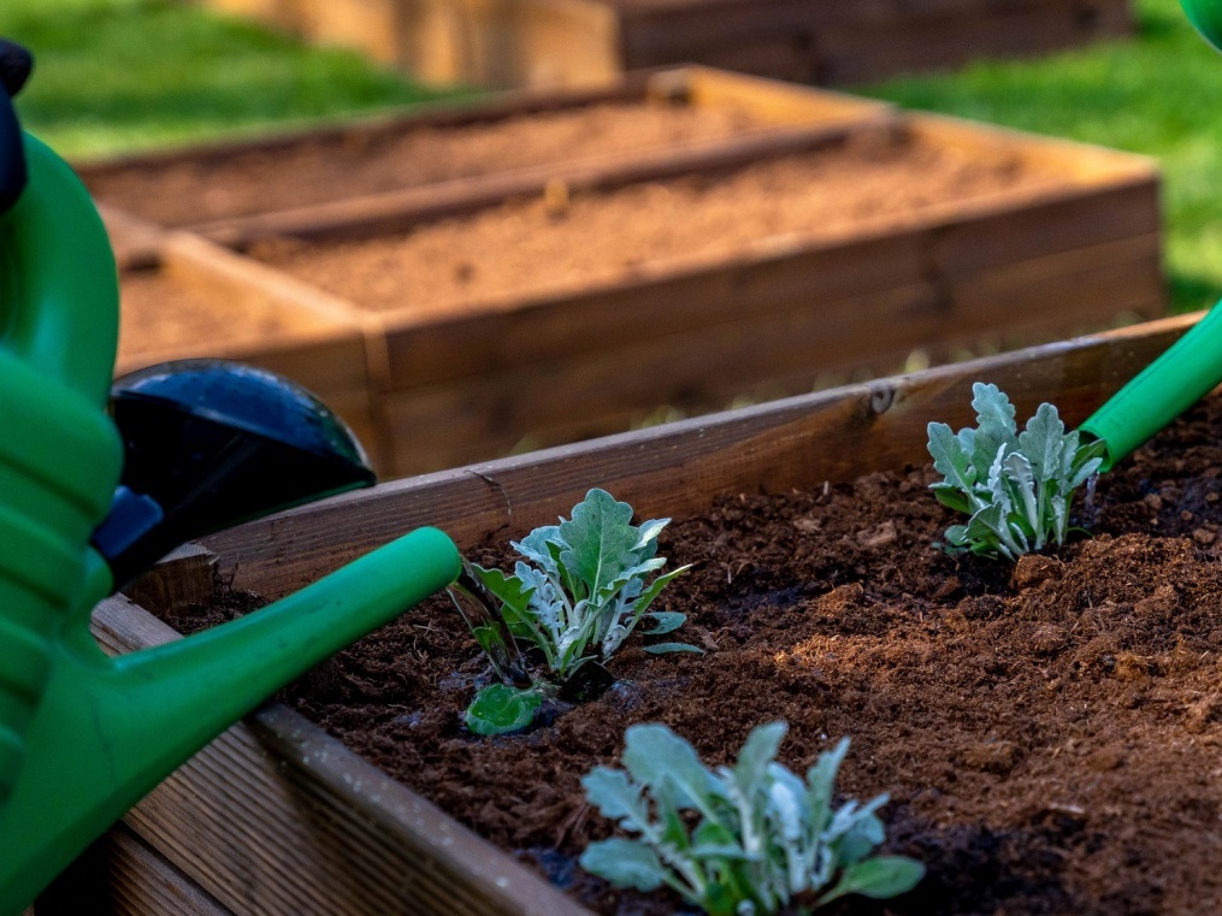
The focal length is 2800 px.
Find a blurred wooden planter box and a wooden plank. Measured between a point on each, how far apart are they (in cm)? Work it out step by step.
Blurred wooden planter box: pixel (708, 289), depth ≈ 314.2 cm
Wooden plank: pixel (694, 458), depth ≈ 185.0 cm
Gap in the image plane ≈ 24.3 cm
Depth gap = 314.2 − 185.0 = 129.2 cm
Distance = √(gap in the image plane² + depth gap²) = √(24.3² + 129.2²) = 131.5 cm
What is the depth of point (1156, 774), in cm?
151.3
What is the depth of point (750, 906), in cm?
138.6
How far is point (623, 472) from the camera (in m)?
1.822
